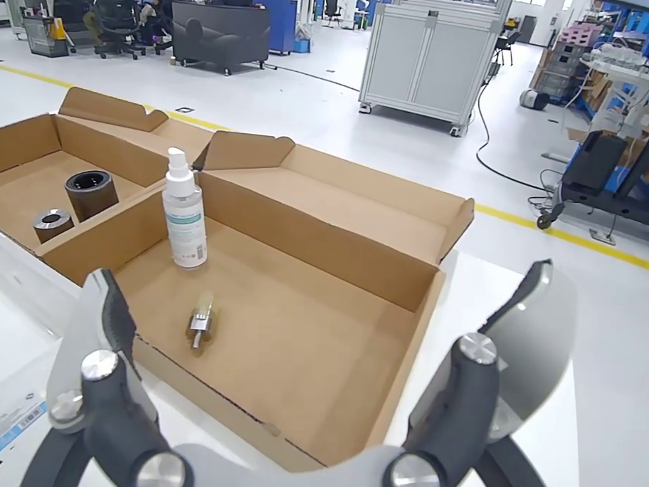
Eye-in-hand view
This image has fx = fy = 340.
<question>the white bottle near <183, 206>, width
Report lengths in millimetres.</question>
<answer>39mm</answer>
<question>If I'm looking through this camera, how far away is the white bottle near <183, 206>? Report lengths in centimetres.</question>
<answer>36.4cm</answer>
